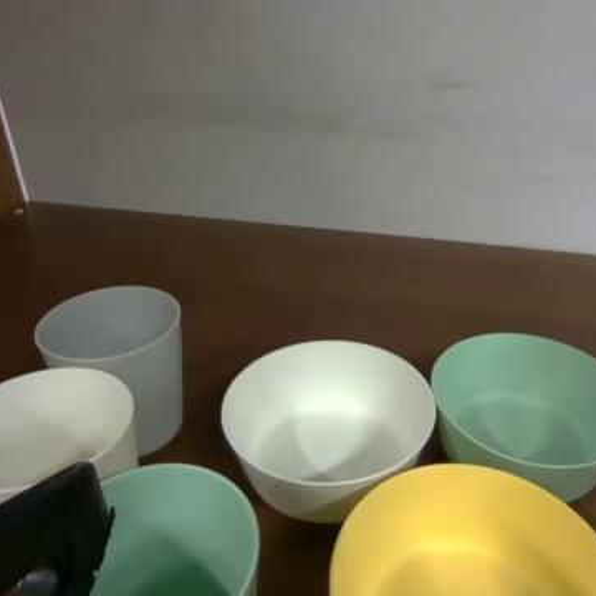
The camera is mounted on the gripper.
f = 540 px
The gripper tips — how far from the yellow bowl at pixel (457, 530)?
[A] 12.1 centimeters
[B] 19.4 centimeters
[B]
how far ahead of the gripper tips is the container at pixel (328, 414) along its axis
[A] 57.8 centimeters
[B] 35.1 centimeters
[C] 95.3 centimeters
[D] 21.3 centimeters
[D]
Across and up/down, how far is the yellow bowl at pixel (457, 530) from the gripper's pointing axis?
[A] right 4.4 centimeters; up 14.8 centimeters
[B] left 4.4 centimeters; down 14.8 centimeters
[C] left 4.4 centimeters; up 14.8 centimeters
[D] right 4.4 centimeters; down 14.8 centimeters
[D]
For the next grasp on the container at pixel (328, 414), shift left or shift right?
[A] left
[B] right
[A]
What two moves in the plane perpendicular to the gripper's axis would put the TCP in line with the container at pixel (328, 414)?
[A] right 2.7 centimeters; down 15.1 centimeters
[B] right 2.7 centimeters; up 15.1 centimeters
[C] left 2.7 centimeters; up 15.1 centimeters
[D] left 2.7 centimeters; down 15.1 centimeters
[D]
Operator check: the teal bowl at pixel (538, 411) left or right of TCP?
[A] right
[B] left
[A]
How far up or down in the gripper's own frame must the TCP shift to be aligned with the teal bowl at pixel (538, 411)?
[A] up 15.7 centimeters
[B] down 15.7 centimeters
[B]
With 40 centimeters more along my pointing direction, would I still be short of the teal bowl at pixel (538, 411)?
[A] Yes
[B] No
[B]
